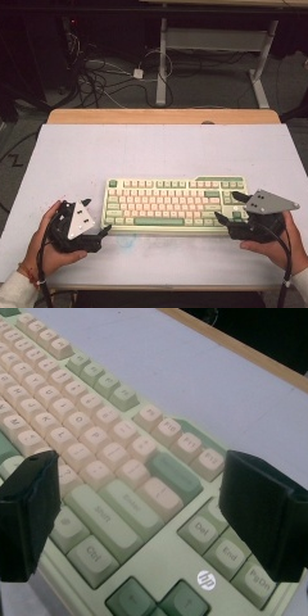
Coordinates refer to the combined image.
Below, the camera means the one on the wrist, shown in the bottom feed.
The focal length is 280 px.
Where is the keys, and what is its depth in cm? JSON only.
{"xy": [123, 501], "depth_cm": 16.5}
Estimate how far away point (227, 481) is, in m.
0.098
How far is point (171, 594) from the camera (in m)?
0.138
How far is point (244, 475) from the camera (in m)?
0.089
